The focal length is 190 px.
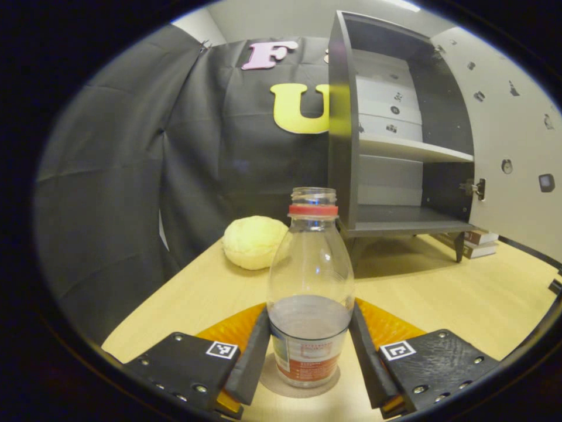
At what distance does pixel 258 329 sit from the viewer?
0.095 m

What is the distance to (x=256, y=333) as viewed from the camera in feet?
0.295

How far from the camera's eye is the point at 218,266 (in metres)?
0.449

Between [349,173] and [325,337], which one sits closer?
[325,337]

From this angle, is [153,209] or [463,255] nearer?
[463,255]

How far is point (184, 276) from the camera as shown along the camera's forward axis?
1.273ft

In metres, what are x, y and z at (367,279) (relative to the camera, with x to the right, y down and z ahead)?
(0.195, 0.182, 0.370)

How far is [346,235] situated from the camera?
1.163 ft

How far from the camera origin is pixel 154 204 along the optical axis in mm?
679

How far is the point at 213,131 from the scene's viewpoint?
0.721 metres

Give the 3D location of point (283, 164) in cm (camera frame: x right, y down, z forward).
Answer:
(0.7, -20.9, 72.9)

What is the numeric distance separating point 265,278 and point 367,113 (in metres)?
0.694

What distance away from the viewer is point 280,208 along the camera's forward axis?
773 mm

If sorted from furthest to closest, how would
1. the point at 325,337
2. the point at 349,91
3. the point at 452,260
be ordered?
the point at 452,260 > the point at 349,91 > the point at 325,337

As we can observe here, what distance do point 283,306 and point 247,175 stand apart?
698 mm

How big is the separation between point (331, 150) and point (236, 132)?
41.7cm

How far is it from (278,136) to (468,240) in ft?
2.770
